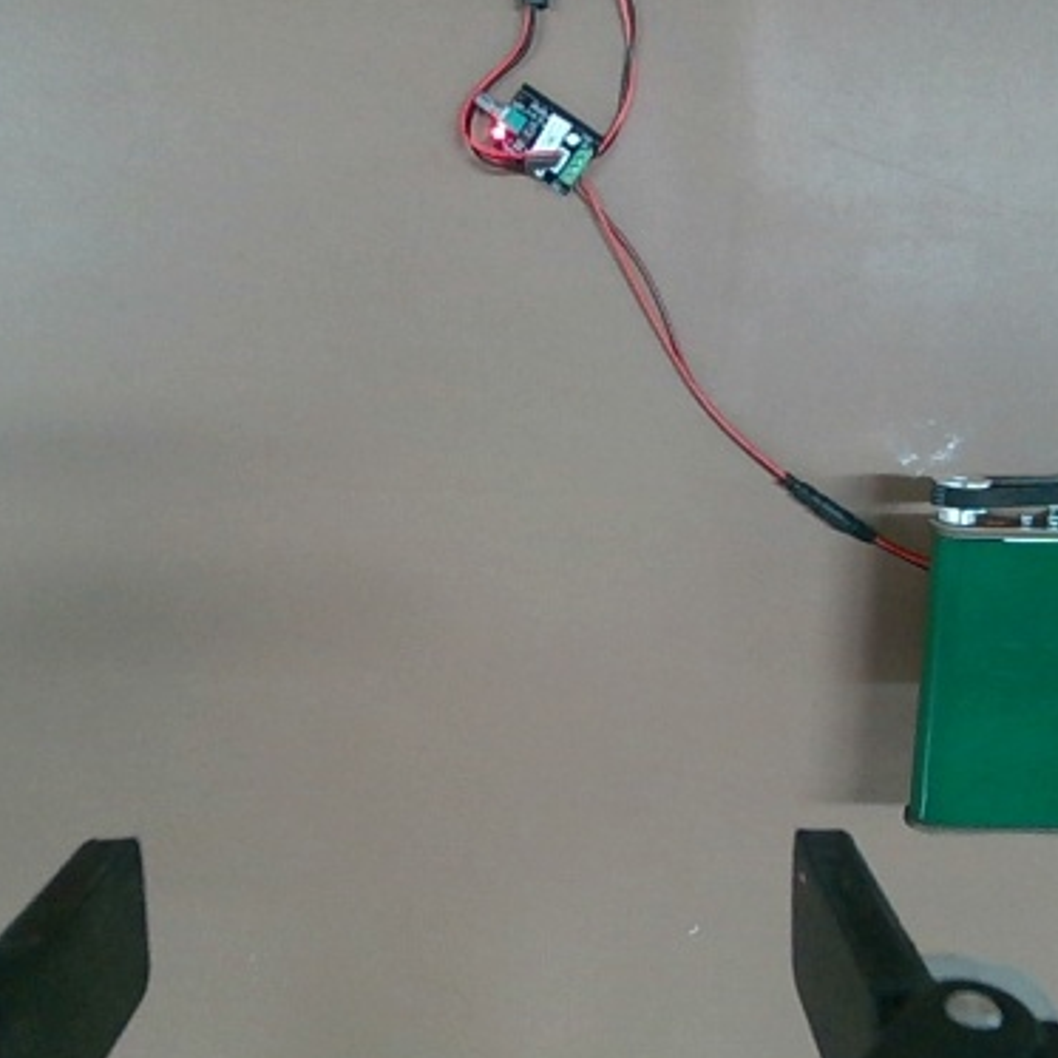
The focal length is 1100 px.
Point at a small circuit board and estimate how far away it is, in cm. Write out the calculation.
Position in the image: (557, 146)
Opposite edges: (498, 108), (585, 167)
Span in the image = sqrt((585 - 498)^2 + (167 - 108)^2) = 105 px
Physical span ≈ 5.2 cm
Depth = focal length * physical span / span in the image = 1100 * 5.2 / 105 = 54.5 cm
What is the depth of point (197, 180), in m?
0.56
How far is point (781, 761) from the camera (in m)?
0.62
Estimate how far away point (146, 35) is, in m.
0.55
